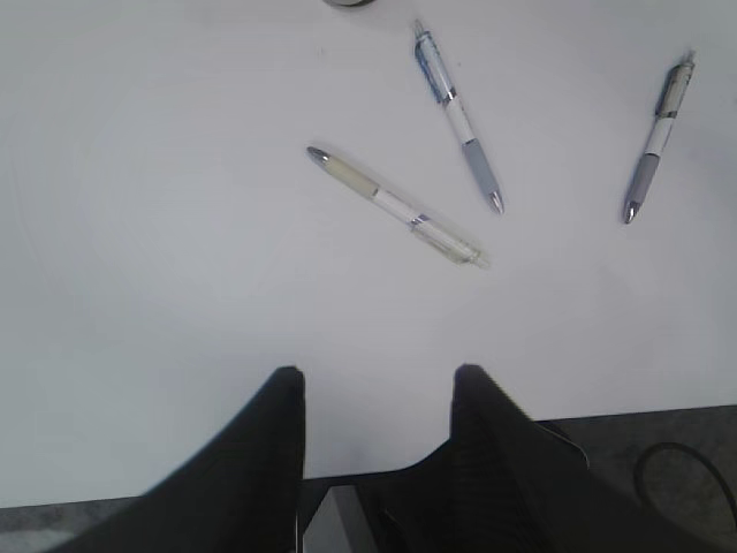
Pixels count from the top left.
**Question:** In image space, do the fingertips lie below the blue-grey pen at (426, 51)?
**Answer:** yes

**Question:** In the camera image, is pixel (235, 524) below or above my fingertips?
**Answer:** below

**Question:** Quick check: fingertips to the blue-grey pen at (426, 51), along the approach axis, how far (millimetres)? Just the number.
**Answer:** 319

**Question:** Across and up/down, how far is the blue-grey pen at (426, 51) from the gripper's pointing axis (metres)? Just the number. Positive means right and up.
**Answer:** [0.036, 0.065]

